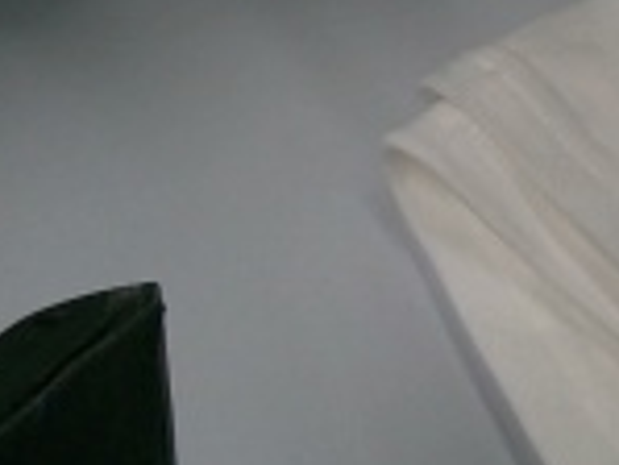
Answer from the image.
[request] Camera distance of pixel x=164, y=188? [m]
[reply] 0.214 metres
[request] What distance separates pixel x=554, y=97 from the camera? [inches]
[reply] 6.3 inches
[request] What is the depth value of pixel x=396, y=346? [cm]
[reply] 16.7 centimetres
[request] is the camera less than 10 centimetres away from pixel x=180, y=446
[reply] No
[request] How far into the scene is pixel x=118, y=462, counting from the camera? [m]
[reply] 0.087 metres
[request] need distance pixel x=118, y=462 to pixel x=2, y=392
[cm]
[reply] 1.5 centimetres
